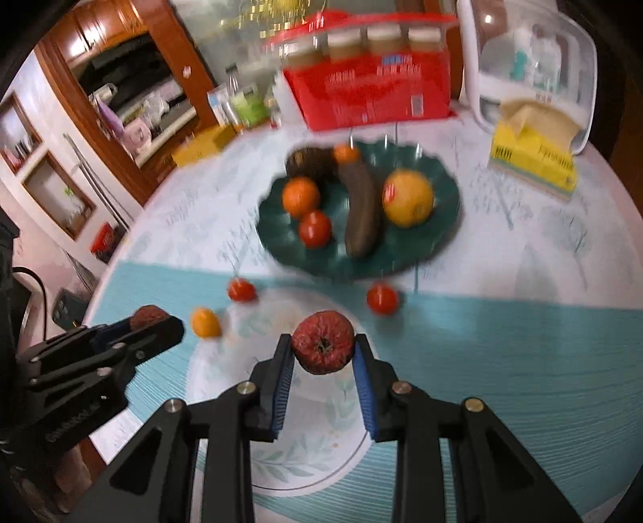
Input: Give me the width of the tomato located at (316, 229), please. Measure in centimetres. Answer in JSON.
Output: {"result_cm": 3.5}
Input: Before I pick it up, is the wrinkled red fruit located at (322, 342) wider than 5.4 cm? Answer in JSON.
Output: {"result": false}
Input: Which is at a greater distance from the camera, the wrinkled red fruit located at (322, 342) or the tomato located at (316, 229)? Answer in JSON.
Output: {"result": "tomato"}
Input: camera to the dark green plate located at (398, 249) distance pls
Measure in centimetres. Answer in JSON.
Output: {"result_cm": 22.7}
